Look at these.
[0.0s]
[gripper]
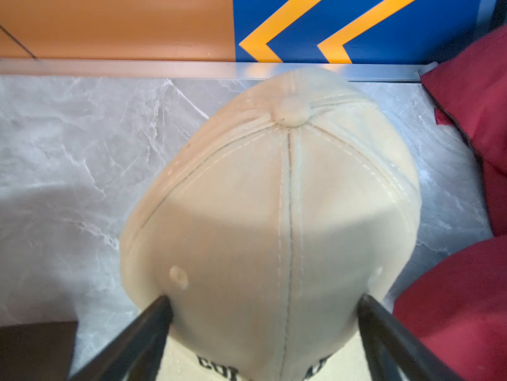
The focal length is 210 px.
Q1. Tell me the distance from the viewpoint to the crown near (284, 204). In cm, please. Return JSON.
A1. {"estimate_cm": 7.9}

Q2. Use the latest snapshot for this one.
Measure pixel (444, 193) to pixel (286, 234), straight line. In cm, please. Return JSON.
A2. {"estimate_cm": 19.9}

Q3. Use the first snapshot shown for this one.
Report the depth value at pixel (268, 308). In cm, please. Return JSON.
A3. {"estimate_cm": 7.8}

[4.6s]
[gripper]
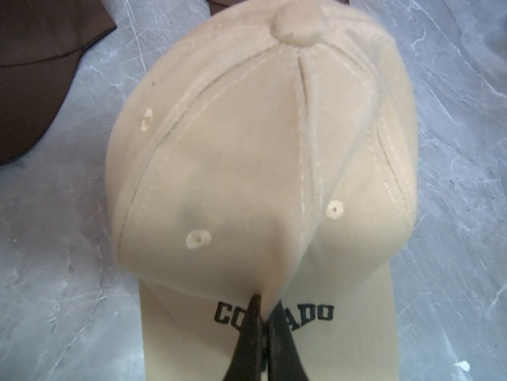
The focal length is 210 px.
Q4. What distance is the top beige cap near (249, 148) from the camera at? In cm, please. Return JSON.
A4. {"estimate_cm": 7.3}

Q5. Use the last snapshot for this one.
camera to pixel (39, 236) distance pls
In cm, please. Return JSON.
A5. {"estimate_cm": 19.3}

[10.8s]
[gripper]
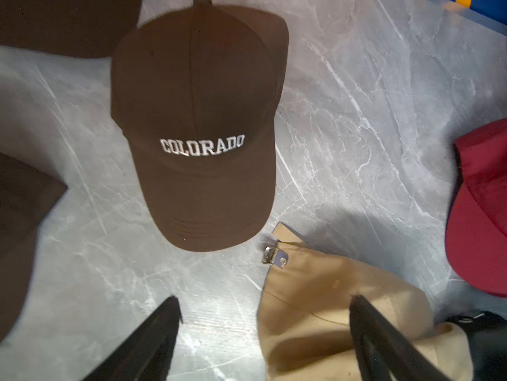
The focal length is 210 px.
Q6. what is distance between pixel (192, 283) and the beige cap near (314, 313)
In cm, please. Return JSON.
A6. {"estimate_cm": 14.3}

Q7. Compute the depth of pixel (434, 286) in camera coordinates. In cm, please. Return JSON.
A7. {"estimate_cm": 29.5}

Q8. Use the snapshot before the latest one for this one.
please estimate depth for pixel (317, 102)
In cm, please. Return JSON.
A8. {"estimate_cm": 7.0}

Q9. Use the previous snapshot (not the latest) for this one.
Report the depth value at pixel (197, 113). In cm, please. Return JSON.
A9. {"estimate_cm": 7.4}

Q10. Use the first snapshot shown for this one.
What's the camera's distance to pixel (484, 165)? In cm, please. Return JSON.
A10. {"estimate_cm": 18.7}

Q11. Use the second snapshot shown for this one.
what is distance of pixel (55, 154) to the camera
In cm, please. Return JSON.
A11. {"estimate_cm": 20.9}

